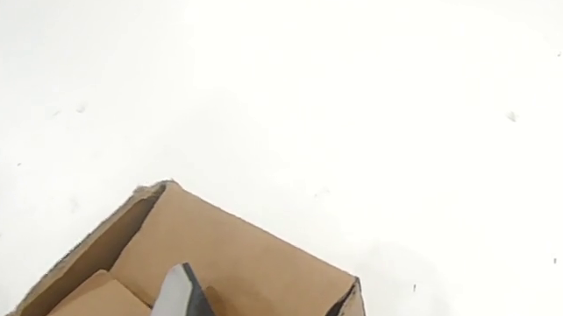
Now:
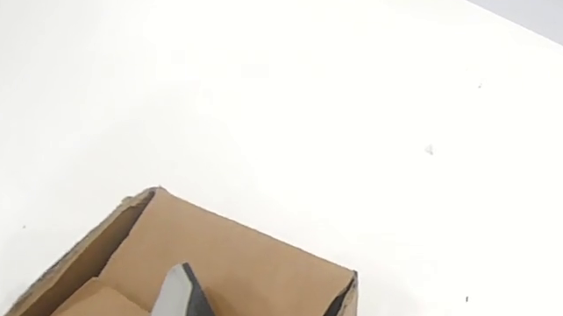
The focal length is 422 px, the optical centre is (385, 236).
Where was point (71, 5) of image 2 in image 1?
out of view
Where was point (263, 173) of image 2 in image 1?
[349, 134]
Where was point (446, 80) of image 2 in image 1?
[523, 46]
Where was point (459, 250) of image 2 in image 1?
[542, 208]
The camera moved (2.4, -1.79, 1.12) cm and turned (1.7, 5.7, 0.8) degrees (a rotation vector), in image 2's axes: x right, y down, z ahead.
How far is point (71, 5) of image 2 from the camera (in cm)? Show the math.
Same point in image 1: out of view, so can't triangulate
Estimated depth ≈ 31.4 cm
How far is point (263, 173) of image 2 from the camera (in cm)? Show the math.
Same point in image 1: (349, 134)
Lens distortion: small
Corrected for the turn = (349, 134) rotated by (-1.7, -5.7, -0.8) degrees = (305, 147)
Shift in x = 305 - 263 = 42 px
Pixels from centre = 305 - 385 = -80 px
Depth = (focal length * move right - pixels from centre * move ahead) / shift = (422 * 2.4 - (-80) * 1.12) / 42 = (1012.8 - (-89.6)) / 42 = 1102.4 / 42 = 26.2 cm
